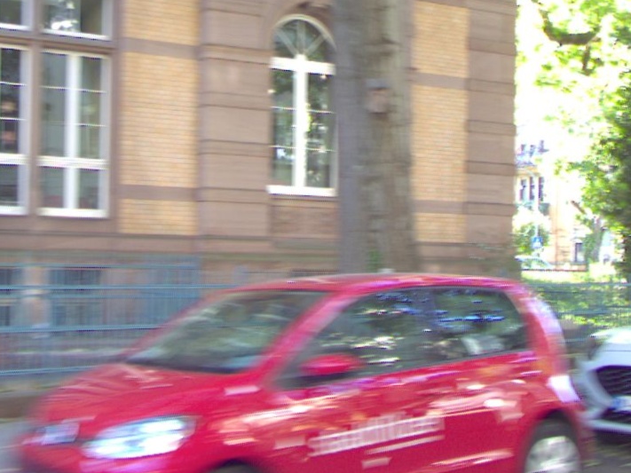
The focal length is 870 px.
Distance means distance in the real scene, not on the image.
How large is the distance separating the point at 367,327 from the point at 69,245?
770 centimetres

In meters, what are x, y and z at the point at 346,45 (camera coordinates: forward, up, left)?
(10.24, 2.11, -0.32)

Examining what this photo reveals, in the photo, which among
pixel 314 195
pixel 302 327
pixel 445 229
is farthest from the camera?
pixel 445 229

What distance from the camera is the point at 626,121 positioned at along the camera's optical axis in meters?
19.3

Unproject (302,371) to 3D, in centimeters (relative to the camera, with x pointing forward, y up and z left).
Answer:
(441, -65, 8)

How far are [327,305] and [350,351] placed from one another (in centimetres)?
31

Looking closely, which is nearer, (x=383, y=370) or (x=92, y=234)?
(x=383, y=370)

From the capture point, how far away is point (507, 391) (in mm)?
5450

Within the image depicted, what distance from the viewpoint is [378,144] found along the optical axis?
412 inches

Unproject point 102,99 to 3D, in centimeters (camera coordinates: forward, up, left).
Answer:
(1363, 210, 340)

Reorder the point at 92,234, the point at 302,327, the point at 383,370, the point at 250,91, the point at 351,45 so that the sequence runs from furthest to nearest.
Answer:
the point at 250,91 → the point at 92,234 → the point at 351,45 → the point at 383,370 → the point at 302,327

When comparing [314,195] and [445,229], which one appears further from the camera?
[445,229]

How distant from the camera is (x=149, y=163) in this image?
13.7 metres

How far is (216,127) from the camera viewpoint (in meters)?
14.0

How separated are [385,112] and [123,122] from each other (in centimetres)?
486

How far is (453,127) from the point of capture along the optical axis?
55.4 feet

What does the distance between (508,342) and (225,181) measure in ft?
29.9

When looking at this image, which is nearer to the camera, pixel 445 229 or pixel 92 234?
pixel 92 234

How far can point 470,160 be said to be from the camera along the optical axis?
17088 mm

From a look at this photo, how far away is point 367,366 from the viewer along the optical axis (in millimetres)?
4736

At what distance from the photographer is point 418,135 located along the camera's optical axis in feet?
53.9

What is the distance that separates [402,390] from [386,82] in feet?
20.2

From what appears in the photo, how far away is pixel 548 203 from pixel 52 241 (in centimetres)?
5075
